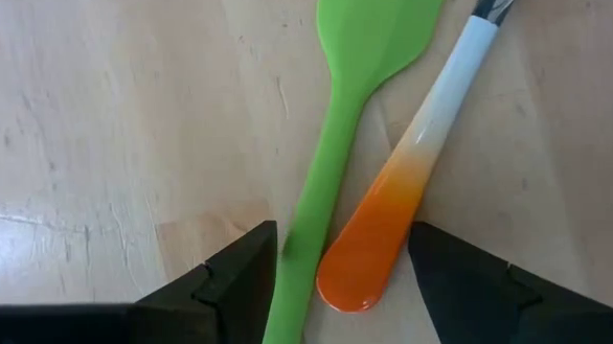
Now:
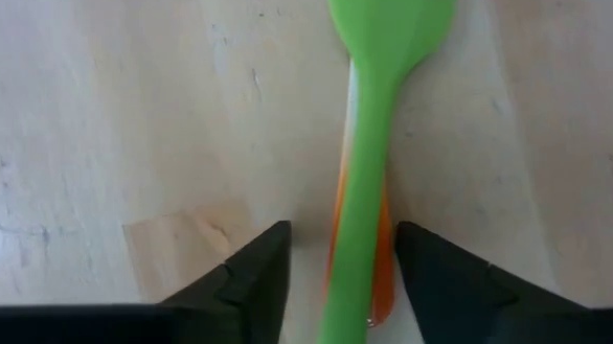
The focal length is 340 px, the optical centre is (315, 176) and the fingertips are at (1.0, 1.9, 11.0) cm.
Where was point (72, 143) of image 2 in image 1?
[113, 146]
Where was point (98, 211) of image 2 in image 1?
[134, 210]
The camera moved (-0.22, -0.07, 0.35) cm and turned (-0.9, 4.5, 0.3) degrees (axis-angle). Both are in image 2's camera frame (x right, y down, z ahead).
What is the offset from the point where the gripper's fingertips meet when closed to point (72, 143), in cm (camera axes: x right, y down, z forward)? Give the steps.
In image 1: (113, 146)
Lens distortion: small
Corrected for the turn = (113, 146) rotated by (0.9, -4.5, -0.3) degrees = (74, 140)
Disparity in y = 140 - 143 = -3 px, too small to triangulate
Depth: about 10.5 cm
Right of the camera = (x - centre x) * depth / focal length = (72 - 315) * 10.5 / 340 = -7.5 cm
Down from the camera = (y - centre y) * depth / focal length = (143 - 176) * 10.5 / 340 = -1.0 cm
From the fingertips = (right, down, depth) - fingertips = (-7.5, -1.0, 10.5) - (1.0, 1.9, 11.0) = (-8.5, -2.9, -0.5) cm
Would closing now pinch that exact spot? no
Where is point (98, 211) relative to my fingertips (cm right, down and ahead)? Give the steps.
In image 1: (134, 210)
Lens distortion: small
Corrected for the turn = (134, 210) rotated by (0.9, -4.5, -0.3) degrees = (99, 207)
Disparity in y = 207 - 211 = -4 px, too small to triangulate
Depth: about 10.6 cm
Right of the camera = (x - centre x) * depth / focal length = (98 - 315) * 10.6 / 340 = -6.8 cm
Down from the camera = (y - centre y) * depth / focal length = (211 - 176) * 10.6 / 340 = 1.1 cm
From the fingertips = (right, down, depth) - fingertips = (-6.8, 1.1, 10.6) - (1.0, 1.9, 11.0) = (-7.8, -0.8, -0.4) cm
Would closing now pinch that exact spot? no
